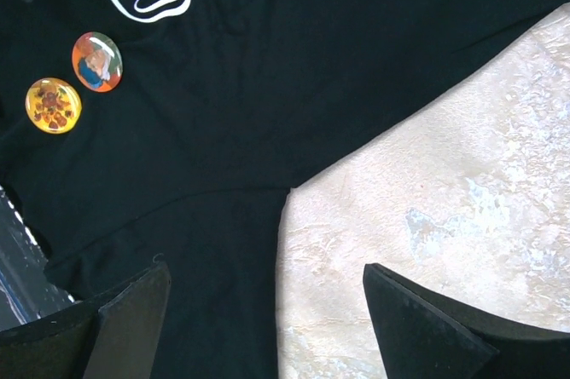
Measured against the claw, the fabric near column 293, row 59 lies right.
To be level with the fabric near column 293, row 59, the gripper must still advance 13.6 cm.
